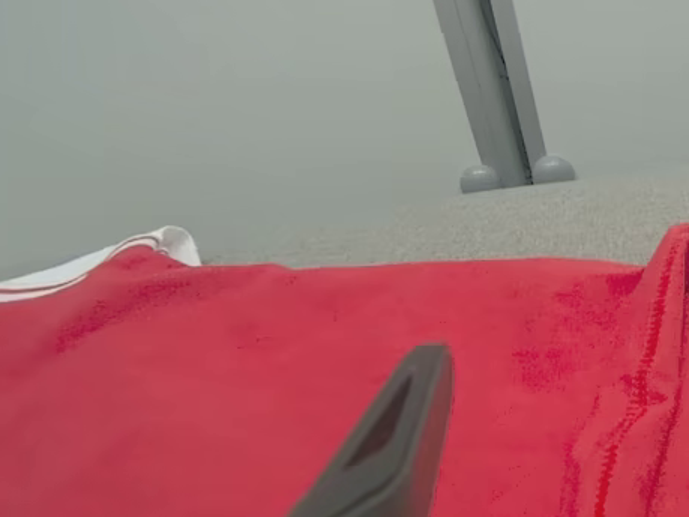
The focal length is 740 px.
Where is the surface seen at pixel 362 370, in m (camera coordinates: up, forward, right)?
(-0.037, 0.251, 0.006)

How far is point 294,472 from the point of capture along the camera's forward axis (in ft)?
0.72

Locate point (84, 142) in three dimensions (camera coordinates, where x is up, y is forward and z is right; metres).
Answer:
(0.113, 0.845, -0.244)

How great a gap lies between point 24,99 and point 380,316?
2.187 ft

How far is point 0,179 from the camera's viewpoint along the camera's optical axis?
0.91 m

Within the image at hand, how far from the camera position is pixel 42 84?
82.1cm

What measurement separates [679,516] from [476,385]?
0.268 feet

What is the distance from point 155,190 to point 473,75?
36.0cm

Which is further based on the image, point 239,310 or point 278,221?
point 278,221

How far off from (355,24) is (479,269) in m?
0.46

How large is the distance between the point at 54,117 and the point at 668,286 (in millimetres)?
742

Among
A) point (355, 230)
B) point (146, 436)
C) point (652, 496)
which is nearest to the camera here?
point (652, 496)

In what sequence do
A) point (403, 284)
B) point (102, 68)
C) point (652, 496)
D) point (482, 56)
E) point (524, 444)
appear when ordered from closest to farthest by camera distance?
1. point (652, 496)
2. point (524, 444)
3. point (403, 284)
4. point (482, 56)
5. point (102, 68)

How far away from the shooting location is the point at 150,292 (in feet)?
1.10

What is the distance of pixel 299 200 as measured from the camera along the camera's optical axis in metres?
0.80

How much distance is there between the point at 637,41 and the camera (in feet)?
1.95

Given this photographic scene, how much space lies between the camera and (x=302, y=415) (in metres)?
0.24

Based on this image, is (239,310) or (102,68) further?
(102,68)

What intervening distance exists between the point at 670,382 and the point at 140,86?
68.5 cm

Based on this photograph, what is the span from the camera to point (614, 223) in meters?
0.30

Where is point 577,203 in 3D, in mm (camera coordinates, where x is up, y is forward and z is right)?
(27, 335, 105)

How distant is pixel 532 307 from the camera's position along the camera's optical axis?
0.792ft

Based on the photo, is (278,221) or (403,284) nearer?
(403,284)
